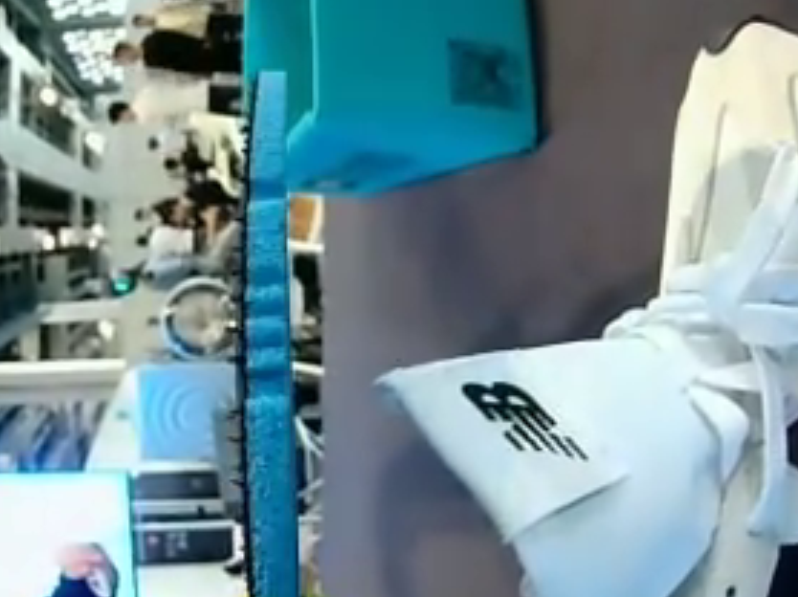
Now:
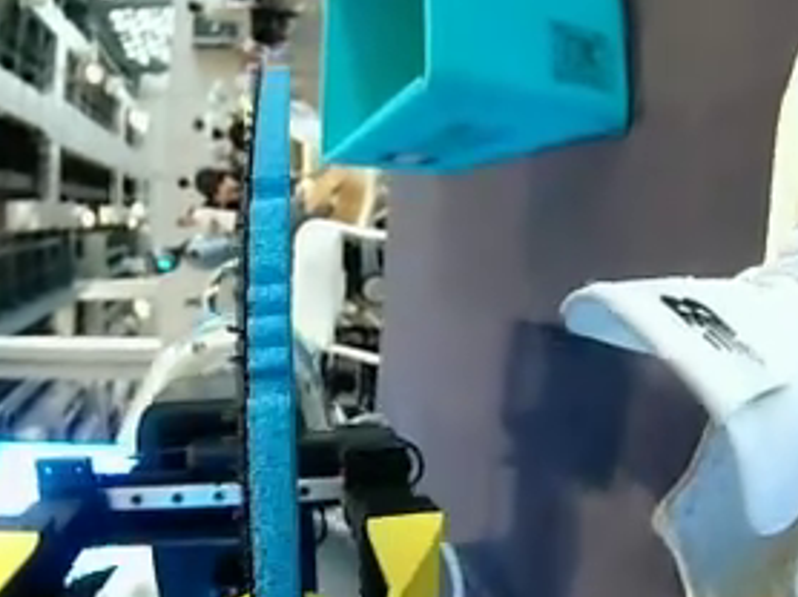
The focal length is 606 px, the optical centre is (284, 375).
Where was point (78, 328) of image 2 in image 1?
[44, 352]
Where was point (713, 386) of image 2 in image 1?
[506, 497]
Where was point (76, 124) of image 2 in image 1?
[32, 149]
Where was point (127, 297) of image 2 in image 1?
[91, 318]
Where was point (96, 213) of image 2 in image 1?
[56, 236]
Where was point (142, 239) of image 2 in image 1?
[102, 260]
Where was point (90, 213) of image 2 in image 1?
[50, 237]
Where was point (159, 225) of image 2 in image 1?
[118, 246]
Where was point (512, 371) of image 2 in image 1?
hidden
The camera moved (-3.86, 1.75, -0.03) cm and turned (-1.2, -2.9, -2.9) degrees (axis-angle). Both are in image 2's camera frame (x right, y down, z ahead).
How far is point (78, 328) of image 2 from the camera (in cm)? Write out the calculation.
Same point in image 1: (44, 352)
Lens distortion: too large to triangulate
Depth ≈ 762.5 cm
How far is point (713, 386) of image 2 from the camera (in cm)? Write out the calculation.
Same point in image 1: (506, 497)
Lens distortion: too large to triangulate
Depth ≈ 8.8 cm
